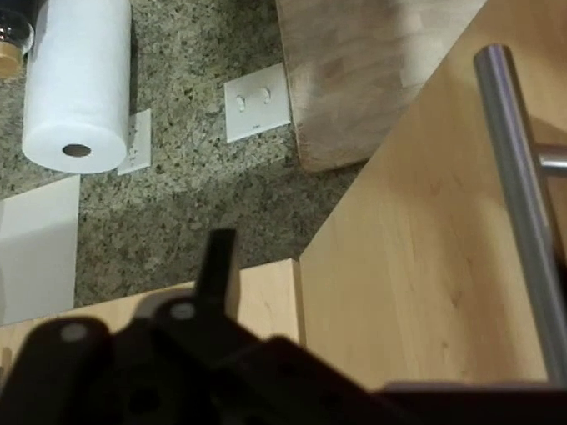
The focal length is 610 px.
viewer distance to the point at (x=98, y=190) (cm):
111
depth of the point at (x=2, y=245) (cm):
121
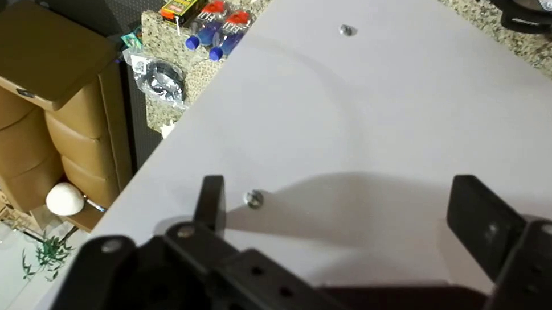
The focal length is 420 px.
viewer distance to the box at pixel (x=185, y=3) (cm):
104
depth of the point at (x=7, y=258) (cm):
406
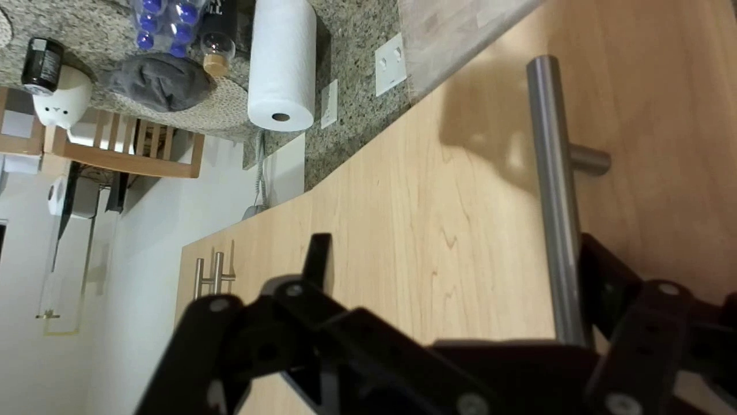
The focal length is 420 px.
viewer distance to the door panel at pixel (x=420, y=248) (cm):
35
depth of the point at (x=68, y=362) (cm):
358
